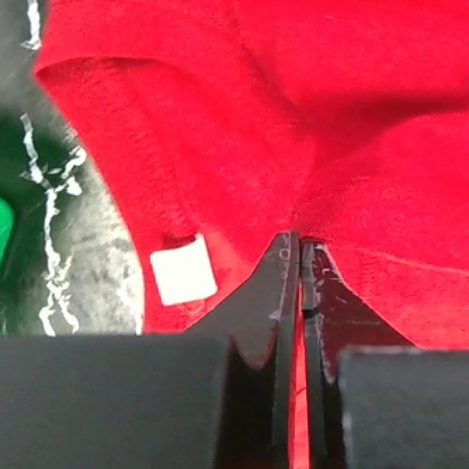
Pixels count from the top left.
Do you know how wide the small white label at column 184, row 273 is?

2.1 cm

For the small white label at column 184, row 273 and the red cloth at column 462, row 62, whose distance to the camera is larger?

The small white label

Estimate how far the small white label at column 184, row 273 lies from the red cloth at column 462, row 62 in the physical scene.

12.6 cm

